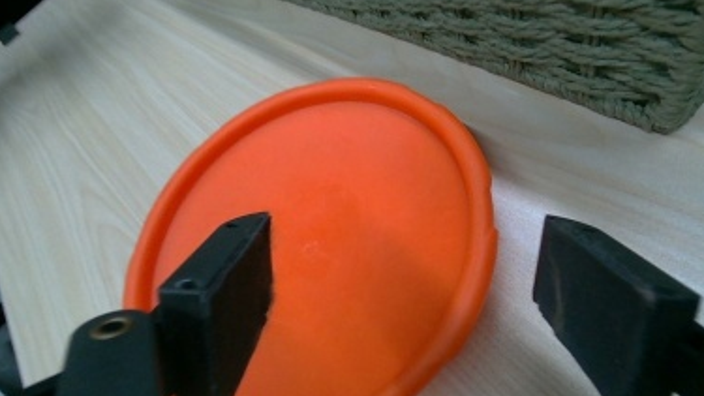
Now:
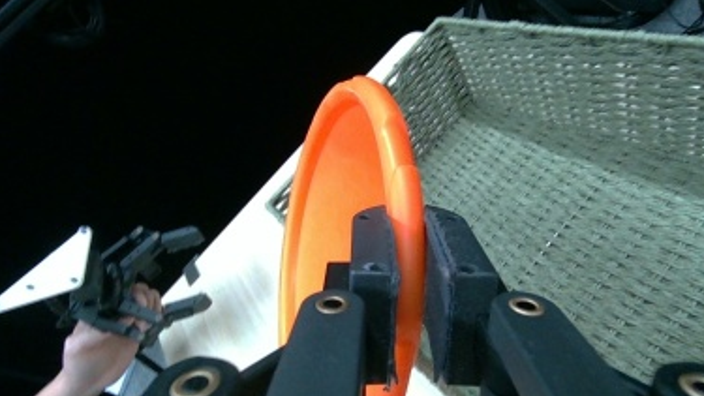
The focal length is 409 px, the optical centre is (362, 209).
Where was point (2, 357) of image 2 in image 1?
out of view
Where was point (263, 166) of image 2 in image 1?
hidden
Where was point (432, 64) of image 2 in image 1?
out of view
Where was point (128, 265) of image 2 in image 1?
out of view
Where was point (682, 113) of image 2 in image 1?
out of view
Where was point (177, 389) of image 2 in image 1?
on the gripper
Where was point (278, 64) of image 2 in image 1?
out of view
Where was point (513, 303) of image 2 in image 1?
on the gripper
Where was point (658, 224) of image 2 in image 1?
out of view
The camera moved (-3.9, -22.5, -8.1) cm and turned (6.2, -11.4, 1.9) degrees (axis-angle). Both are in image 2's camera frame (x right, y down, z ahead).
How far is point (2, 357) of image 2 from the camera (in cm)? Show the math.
In image 1: out of view, so can't triangulate
Depth ≈ 107.2 cm
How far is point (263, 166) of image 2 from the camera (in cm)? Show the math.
In image 1: hidden, so can't triangulate
Depth ≈ 128.5 cm
